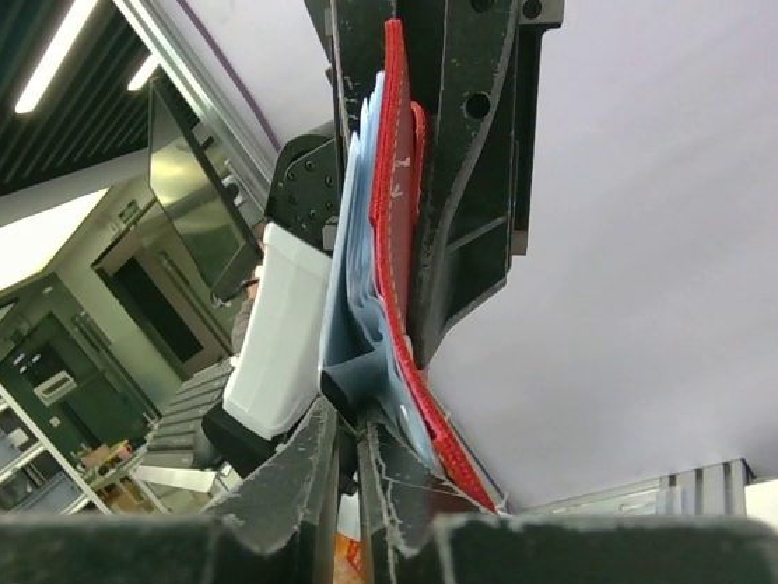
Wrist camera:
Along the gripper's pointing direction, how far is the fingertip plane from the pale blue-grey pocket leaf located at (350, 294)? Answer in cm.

about 1.5 cm

